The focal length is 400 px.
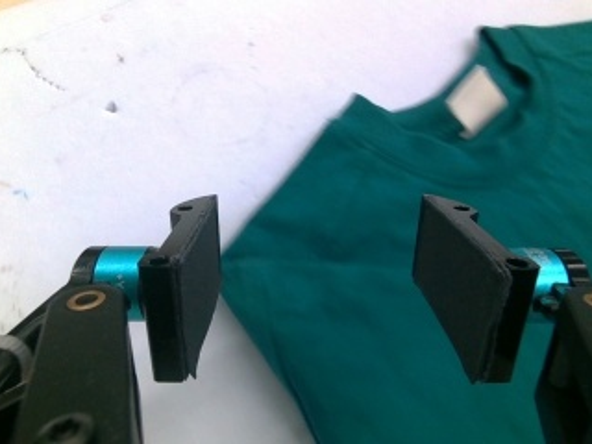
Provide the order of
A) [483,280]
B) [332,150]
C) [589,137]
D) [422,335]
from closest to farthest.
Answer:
[483,280] < [422,335] < [332,150] < [589,137]

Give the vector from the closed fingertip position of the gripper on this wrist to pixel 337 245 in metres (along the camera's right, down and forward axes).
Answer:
(0.012, 0.002, 0.057)

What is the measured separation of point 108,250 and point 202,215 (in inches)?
0.90

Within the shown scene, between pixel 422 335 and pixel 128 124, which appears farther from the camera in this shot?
pixel 128 124

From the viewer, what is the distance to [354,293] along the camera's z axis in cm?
16.2

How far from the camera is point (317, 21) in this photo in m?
0.238

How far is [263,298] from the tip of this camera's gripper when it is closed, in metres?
0.047

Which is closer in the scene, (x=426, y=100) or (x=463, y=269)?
(x=463, y=269)

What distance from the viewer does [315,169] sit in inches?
7.28

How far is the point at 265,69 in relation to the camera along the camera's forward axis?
0.218m

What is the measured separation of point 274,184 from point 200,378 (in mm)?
90

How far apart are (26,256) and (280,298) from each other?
0.106 meters

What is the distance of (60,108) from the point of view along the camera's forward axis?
0.632ft

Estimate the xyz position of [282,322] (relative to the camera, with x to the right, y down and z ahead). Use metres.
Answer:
(-0.005, 0.038, 0.150)

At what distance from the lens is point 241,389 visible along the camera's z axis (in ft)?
0.495

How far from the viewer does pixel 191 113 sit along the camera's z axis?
0.657 feet

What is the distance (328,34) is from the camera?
234 millimetres

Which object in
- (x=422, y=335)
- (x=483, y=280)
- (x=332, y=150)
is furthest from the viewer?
(x=332, y=150)

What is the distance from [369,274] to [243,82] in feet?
0.397

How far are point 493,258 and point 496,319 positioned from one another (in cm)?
1.2

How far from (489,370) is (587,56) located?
24.7 centimetres

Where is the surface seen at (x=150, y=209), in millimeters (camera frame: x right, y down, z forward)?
(-65, -5, 176)

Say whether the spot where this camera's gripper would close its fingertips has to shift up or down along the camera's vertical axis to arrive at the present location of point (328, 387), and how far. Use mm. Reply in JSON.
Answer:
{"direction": "down", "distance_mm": 53}

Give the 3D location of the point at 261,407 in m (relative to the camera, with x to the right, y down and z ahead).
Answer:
(-0.013, 0.069, 0.149)

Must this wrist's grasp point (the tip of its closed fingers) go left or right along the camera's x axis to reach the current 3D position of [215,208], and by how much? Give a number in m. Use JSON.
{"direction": "left", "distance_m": 0.028}

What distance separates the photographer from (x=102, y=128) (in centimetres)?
19.1

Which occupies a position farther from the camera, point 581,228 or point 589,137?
point 589,137
